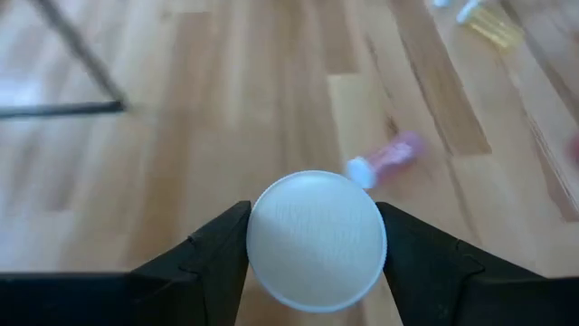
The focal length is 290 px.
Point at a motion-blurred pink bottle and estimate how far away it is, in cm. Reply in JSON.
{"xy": [368, 168], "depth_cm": 22.9}
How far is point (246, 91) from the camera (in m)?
0.295
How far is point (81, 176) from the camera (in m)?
0.253
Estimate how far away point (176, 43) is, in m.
0.332
